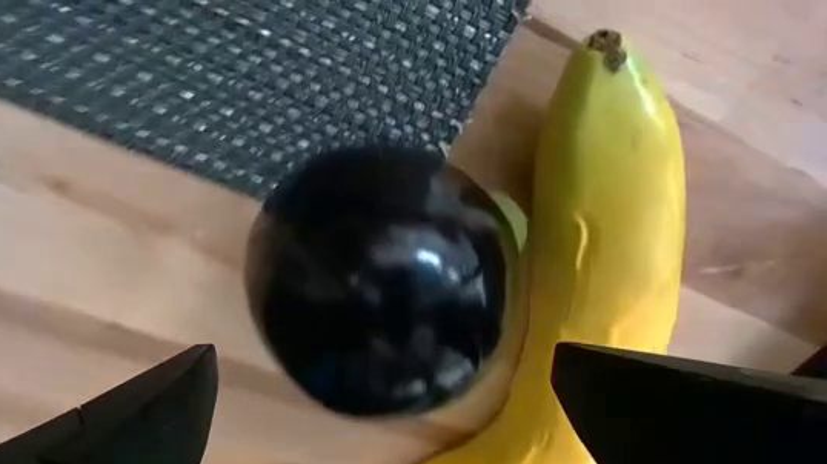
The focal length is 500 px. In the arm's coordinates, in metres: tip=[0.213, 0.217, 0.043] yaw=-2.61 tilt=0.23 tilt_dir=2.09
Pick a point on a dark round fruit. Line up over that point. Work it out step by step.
Dark round fruit: at (380, 277)
Going straight down, the gripper lands at: (393, 360)
Error right in the picture ≈ -0.004 m
Error up in the picture ≈ 0.023 m
Picture right, in the arm's axes = (cos(yaw), sin(yaw)) = (cos(-2.61), sin(-2.61)) = (-0.862, -0.507)
Picture up, in the arm's axes = (-sin(yaw), cos(yaw)) = (0.507, -0.862)
Move = error right × picture right + error up × picture up = -0.004 × (-0.862, -0.507) + 0.023 × (0.507, -0.862) = (0.015, -0.018) m
Goal = tip + move = (0.213, 0.217) + (0.015, -0.018) = (0.228, 0.199) m
Distance to move = √(0.015² + (-0.018)²) = 0.023 m
Lined up before the move (within 0.02 m)? 0.023 ≥ 0.02, so no
